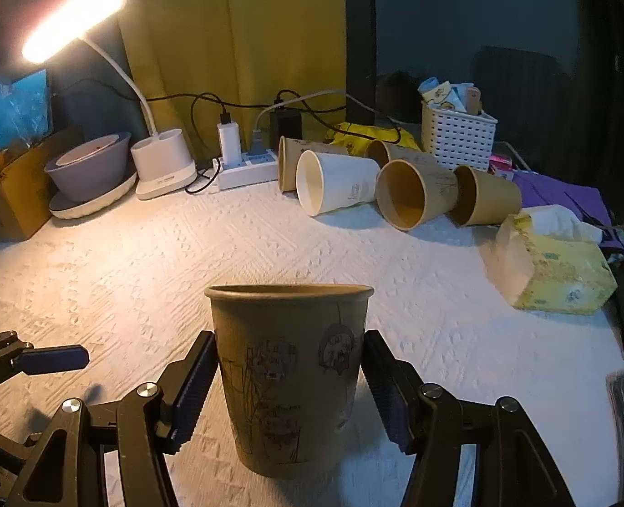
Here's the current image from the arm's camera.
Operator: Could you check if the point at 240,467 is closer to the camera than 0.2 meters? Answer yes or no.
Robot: yes
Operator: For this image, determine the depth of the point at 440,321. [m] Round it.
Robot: around 0.20 meters
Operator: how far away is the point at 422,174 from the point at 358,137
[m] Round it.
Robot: around 0.15 meters
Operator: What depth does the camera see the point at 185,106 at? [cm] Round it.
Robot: around 37 centimeters
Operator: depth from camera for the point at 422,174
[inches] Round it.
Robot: around 10 inches
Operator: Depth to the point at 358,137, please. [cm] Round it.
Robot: around 36 centimeters
